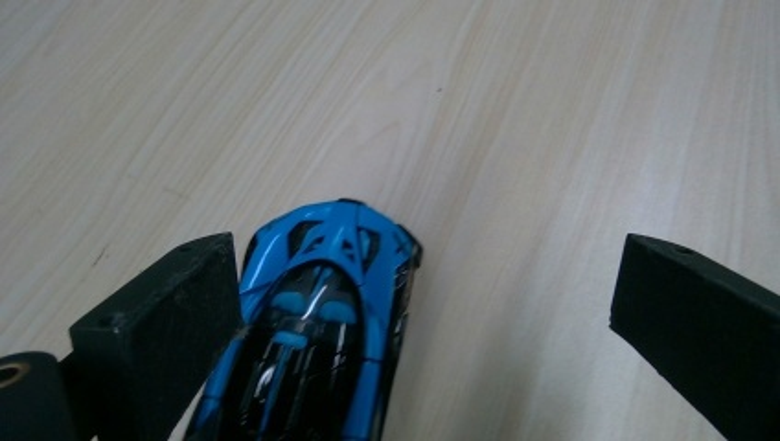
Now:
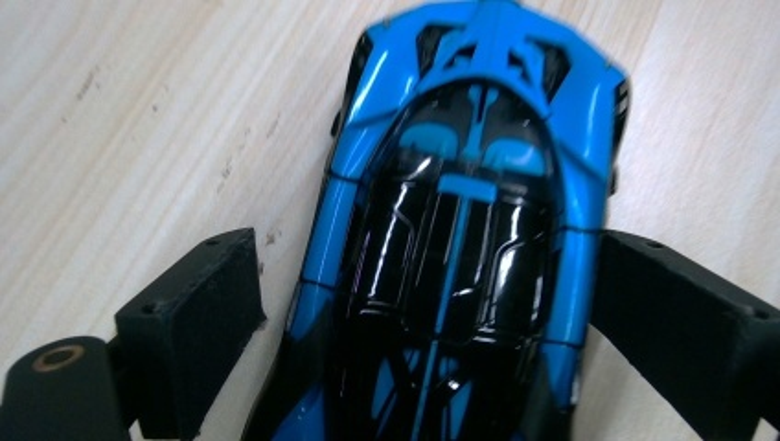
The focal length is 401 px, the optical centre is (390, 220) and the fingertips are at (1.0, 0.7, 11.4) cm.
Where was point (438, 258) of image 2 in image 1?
[268, 387]
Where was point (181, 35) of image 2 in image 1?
[162, 220]
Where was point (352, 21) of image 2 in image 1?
[269, 208]
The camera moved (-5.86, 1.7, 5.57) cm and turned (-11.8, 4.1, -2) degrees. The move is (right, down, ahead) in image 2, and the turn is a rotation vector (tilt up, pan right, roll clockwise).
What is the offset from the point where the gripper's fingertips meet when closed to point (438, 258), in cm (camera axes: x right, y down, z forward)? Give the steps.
Match in image 1: (268, 387)
Lens distortion: small
With the camera's turn undone = (268, 387) rotated by (11.8, -4.1, 2) degrees = (240, 295)
Disparity in x = 240 - 438 = -198 px
Pixels from centre = 240 - 390 = -150 px
Depth = (focal length * move right - pixels from centre * move ahead) / disparity = (401 * (-5.86) - (-150) * 5.57) / (-198) = (-2349.86 - (-835.5)) / (-198) = -1514.36 / (-198) = 7.6 cm
Right of the camera = (x - centre x) * depth / focal length = (438 - 390) * 7.6 / 401 = 0.9 cm
Down from the camera = (y - centre y) * depth / focal length = (258 - 220) * 7.6 / 401 = 0.7 cm
Offset = (right, down, depth) - fingertips = (0.9, 0.7, 7.6) - (1.0, 0.7, 11.4) = (-0.1, 0.0, -3.8) cm
Is that point where the fingertips would close? maybe
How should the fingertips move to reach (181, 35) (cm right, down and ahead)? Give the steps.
Match in image 1: (162, 220)
Lens distortion: small
With the camera's turn undone = (162, 220) rotated by (11.8, -4.1, 2) degrees = (118, 125)
Disparity in y = 125 - 35 = 90 px
Pixels from centre = 125 - 220 = -95 px
Depth = (focal length * move down - pixels from centre * move ahead) / disparity = (401 * 1.7 - (-95) * 5.57) / 90 = (681.7 - (-529.15)) / 90 = 1210.85 / 90 = 13.5 cm
Right of the camera ≈ -7.2 cm
Down from the camera ≈ -6.3 cm
Offset = (right, down, depth) - fingertips = (-7.2, -6.3, 13.5) - (1.0, 0.7, 11.4) = (-8.2, -7.0, 2.1) cm
Is that point where the fingertips would close? no
